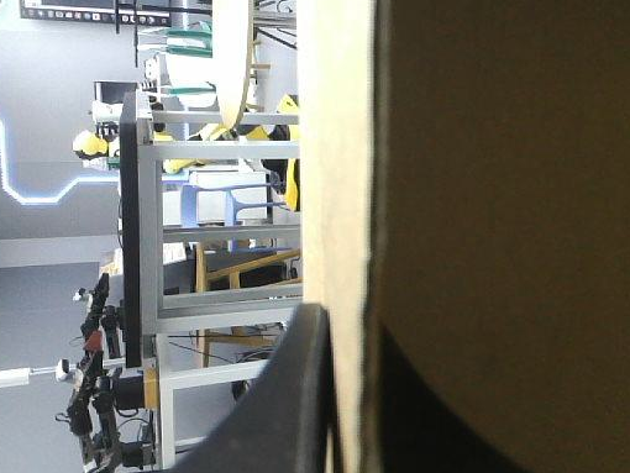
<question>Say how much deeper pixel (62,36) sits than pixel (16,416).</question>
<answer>roughly 4.7 feet</answer>
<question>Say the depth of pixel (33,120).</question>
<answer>roughly 18.7 feet</answer>
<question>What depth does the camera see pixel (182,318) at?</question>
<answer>roughly 6.6 feet</answer>
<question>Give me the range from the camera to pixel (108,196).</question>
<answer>roughly 19.8 feet</answer>
